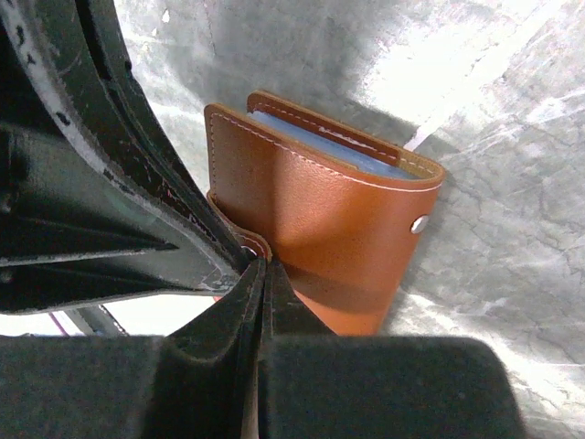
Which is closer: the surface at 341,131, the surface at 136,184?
The surface at 136,184
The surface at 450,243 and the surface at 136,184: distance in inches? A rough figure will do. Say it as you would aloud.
Four inches
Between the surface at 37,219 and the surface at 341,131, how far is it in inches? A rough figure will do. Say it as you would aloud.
Four inches
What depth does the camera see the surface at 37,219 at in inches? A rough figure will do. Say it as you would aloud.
Four inches
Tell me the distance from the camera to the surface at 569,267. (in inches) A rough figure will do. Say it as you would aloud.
Four inches
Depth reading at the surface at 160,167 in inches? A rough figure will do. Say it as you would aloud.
Four inches
